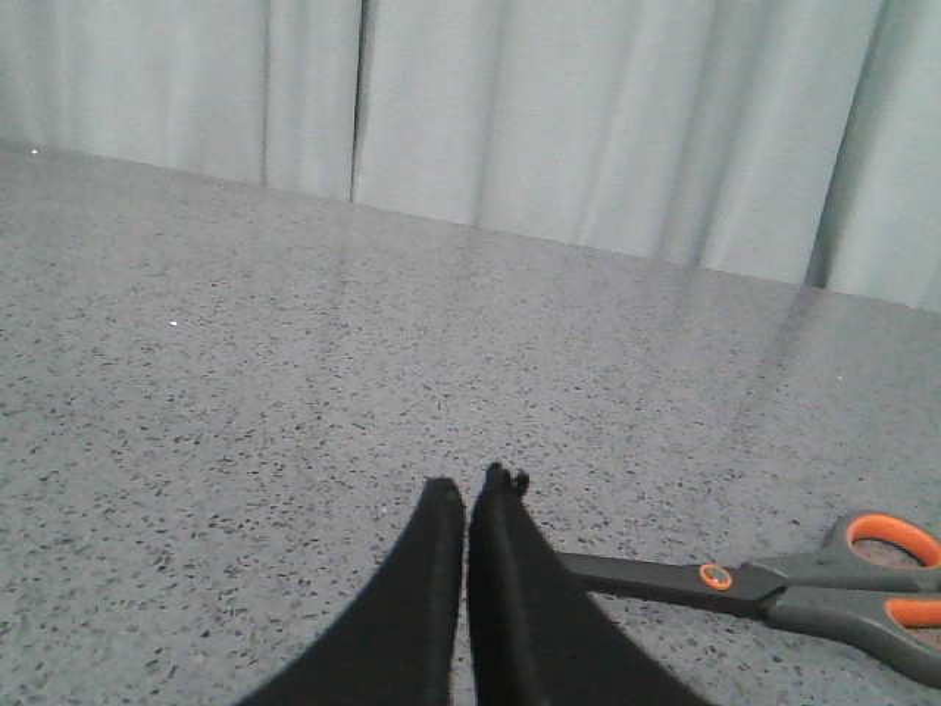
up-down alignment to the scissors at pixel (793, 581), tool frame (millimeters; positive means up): -97
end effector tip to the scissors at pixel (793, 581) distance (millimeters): 179
